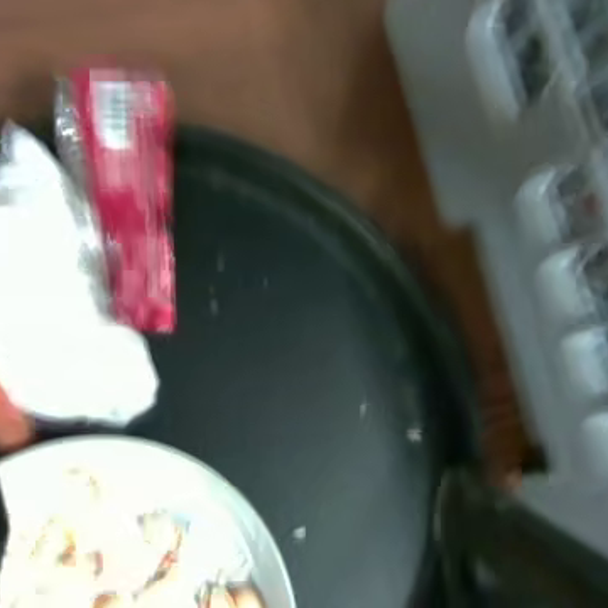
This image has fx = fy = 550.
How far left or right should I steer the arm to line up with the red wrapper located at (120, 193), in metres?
left by 0.054 m
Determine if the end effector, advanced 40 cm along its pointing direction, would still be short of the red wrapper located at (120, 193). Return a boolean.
false
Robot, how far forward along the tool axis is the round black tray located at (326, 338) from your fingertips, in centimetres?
about 20.1 cm
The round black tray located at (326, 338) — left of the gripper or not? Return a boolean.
false
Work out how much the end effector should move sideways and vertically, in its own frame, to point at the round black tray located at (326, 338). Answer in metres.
right by 0.057 m / down by 0.082 m
